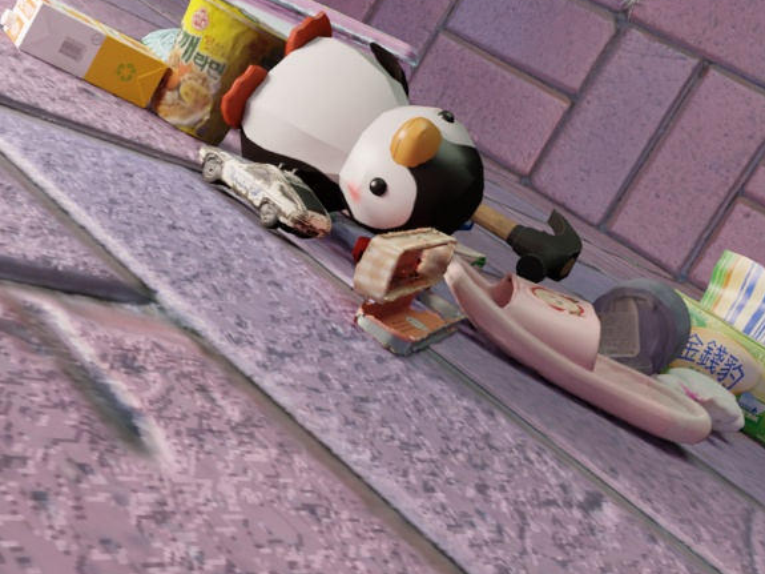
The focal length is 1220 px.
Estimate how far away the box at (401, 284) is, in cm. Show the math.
Edges: (408, 230), (408, 355)
Real size across the line of sight ≈ 7.7 cm
Apparent size = 355 - 230 = 125 px
Distance = focal length * real size / apparent size = 1220 * 7.7 / 125 = 75.2 cm
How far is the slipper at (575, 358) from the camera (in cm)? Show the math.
Edges: (449, 266), (709, 434)
Real size across the line of sight ≈ 22.1 cm
Apparent size = sqrt((709 - 449)^2 + (434 - 266)^2) = 310 px
Distance = focal length * real size / apparent size = 1220 * 22.1 / 310 = 87.0 cm
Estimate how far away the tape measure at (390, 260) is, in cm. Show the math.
Edges: (358, 250), (437, 241)
Real size across the line of sight ≈ 5.8 cm
Apparent size = sqrt((437 - 358)^2 + (250 - 241)^2) = 80 px
Distance = focal length * real size / apparent size = 1220 * 5.8 / 80 = 88.5 cm
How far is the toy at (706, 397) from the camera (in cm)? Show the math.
Edges: (671, 367), (741, 429)
Real size across the line of sight ≈ 7.9 cm
Apparent size = sqrt((741 - 671)^2 + (429 - 367)^2) = 94 px
Distance = focal length * real size / apparent size = 1220 * 7.9 / 94 = 102.5 cm
